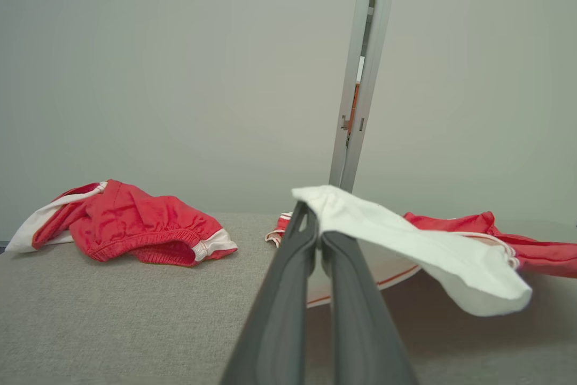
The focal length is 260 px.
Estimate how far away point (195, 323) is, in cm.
24.3
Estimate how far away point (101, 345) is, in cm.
21.4
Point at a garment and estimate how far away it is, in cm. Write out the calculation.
Location: (119, 221)
Endpoints: (35, 212), (228, 234)
Span in the image = sqrt((228 - 35)^2 + (234 - 212)^2) = 194 px
True span: about 25.4 cm
Distance = focal length * true span / span in the image = 260 * 25.4 / 194 = 34.0 cm
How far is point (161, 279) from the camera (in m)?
0.286
